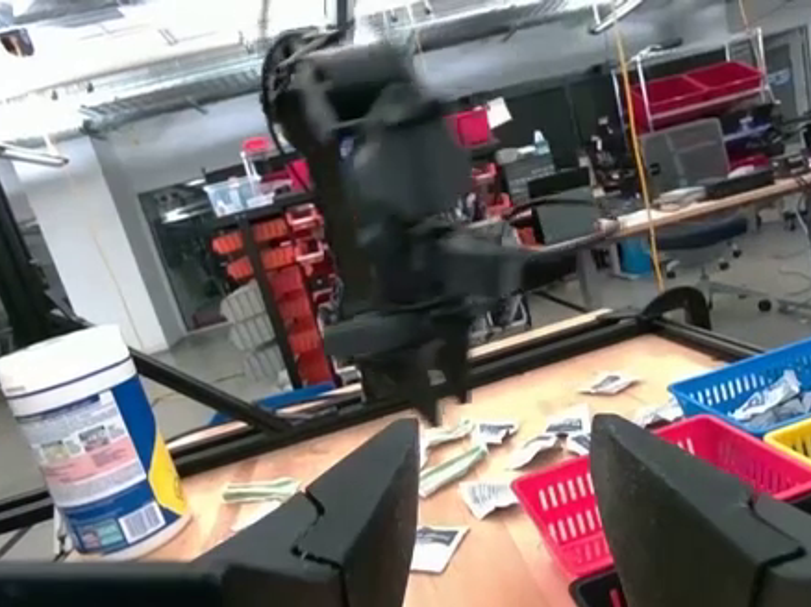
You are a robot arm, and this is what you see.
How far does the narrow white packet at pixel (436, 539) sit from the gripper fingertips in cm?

37.4 cm.

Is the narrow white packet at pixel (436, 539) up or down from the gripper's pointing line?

Down.

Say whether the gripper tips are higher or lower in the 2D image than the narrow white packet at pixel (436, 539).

Higher.

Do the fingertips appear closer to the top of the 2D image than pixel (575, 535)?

Yes.

